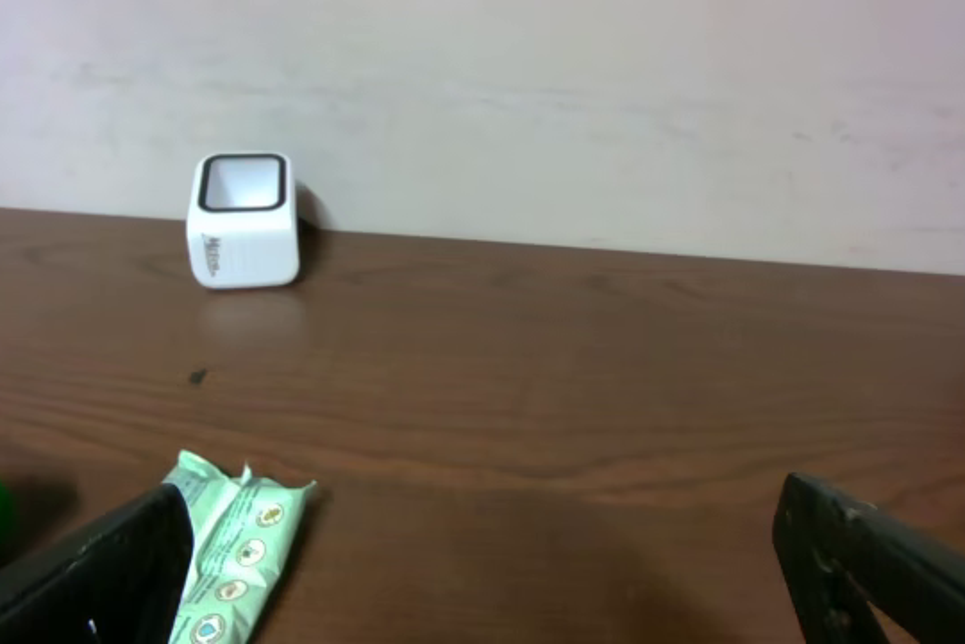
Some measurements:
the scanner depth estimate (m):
0.478
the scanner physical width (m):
0.088
